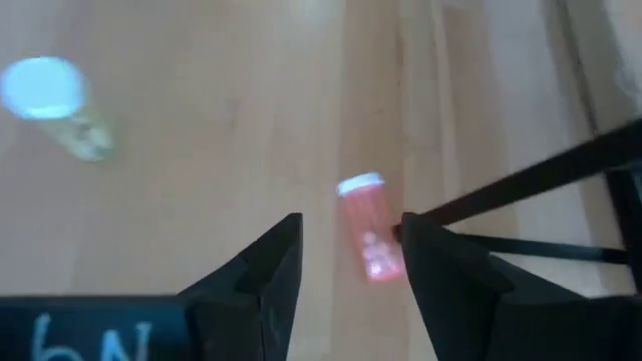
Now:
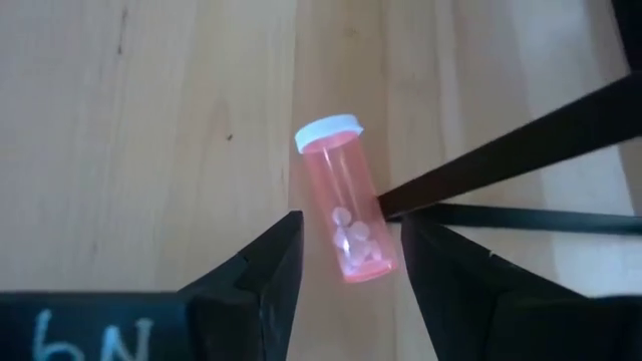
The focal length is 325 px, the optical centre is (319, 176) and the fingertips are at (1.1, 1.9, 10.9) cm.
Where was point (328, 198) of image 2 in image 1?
[359, 226]
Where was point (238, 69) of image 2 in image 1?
[302, 140]
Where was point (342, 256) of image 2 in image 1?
[369, 264]
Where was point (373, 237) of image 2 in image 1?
[391, 253]
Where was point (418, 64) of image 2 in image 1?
[426, 130]
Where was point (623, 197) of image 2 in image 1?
[583, 231]
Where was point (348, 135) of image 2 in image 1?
[374, 186]
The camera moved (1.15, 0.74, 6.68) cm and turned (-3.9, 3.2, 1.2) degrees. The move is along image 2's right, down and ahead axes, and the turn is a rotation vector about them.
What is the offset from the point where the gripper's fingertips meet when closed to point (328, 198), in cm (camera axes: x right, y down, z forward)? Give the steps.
Match in image 1: (359, 226)
Lens distortion: small, but the point shifts too little to triangulate reliably
Depth ≈ 13.1 cm
Right of the camera = (x − centre x) × depth / focal length = (328 − 319) × 13.1 / 325 = 0.4 cm
Down from the camera = (y − centre y) × depth / focal length = (198 − 176) × 13.1 / 325 = 0.9 cm
Offset = (right, down, depth) − fingertips = (0.4, 0.9, 13.1) − (1.1, 1.9, 10.9) = (-0.7, -1.0, 2.2) cm
Between the fingers? no
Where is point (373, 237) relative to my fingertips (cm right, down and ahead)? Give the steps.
Match in image 1: (391, 253)
Lens distortion: small
With the camera's turn undone = (391, 253) rotated by (3.9, -3.2, -1.2) degrees = (373, 228)
Disparity in y = 228 − 237 = -9 px, too small to triangulate
Depth ≈ 13.0 cm
Right of the camera = (x − centre x) × depth / focal length = (373 − 319) × 13.0 / 325 = 2.2 cm
Down from the camera = (y − centre y) × depth / focal length = (237 − 176) × 13.0 / 325 = 2.4 cm
Offset = (right, down, depth) − fingertips = (2.2, 2.4, 13.0) − (1.1, 1.9, 10.9) = (1.1, 0.5, 2.1) cm
Between the fingers? no
